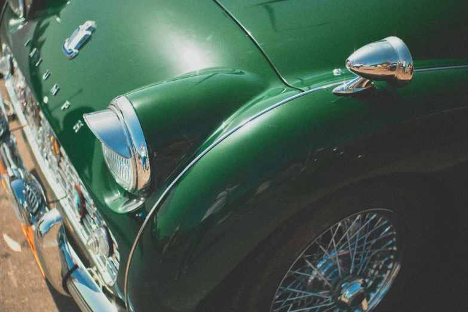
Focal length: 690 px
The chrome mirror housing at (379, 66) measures 0.08m across.
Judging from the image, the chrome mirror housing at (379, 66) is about 0.16m long.
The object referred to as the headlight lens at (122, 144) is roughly 0.16m long.
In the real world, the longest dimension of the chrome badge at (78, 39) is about 0.10m.
